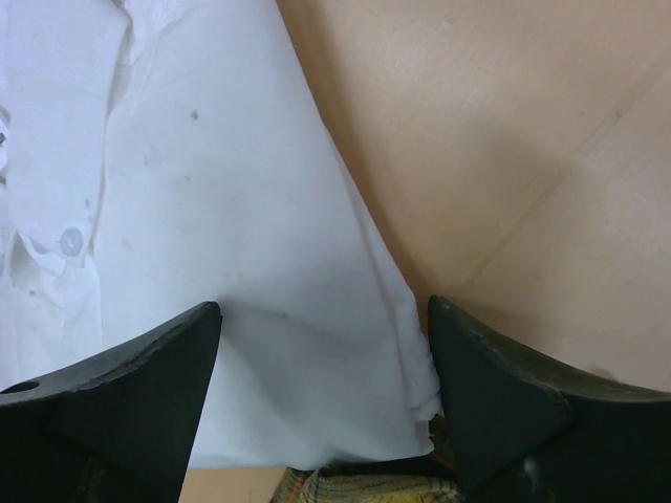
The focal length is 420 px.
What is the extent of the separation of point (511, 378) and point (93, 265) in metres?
0.182

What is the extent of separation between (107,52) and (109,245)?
0.079 m

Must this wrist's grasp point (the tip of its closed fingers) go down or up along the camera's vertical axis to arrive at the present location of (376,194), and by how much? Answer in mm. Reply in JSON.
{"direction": "up", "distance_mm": 41}

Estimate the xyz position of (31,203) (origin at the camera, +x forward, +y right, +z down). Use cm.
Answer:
(19.4, -14.5, -2.4)

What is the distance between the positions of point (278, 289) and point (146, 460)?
72 millimetres

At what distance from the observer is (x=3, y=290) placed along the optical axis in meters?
0.219

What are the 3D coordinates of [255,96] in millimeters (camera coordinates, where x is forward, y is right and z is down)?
(142, -28, -54)

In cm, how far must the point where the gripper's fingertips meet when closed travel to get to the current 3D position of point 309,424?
4.4

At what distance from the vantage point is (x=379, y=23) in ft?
0.433

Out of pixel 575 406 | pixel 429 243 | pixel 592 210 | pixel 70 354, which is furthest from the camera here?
pixel 70 354

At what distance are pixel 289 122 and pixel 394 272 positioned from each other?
2.45 inches

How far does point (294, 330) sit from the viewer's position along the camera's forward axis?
0.151 meters

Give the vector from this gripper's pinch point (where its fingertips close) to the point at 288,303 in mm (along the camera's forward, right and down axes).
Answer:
(1, -12, -2)

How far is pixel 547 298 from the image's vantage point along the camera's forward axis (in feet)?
0.440

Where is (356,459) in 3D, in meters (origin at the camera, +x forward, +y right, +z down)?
(0.150, 0.007, 0.074)

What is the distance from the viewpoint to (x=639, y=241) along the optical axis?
0.120 m

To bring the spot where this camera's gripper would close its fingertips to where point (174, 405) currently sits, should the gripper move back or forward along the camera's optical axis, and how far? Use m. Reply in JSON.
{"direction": "back", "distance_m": 0.043}

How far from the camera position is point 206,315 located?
131mm

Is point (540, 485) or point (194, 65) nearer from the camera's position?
point (540, 485)

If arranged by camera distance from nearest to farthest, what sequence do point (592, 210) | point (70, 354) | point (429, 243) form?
point (592, 210) < point (429, 243) < point (70, 354)

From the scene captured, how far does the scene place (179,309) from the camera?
0.553 ft

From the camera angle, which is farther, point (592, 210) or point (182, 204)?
point (182, 204)

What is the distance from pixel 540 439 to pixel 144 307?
15.9 cm

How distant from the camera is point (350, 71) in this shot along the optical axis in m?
0.140

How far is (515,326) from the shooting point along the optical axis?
5.53 inches

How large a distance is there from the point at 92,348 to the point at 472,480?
0.179 m

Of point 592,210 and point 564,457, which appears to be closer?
point 564,457
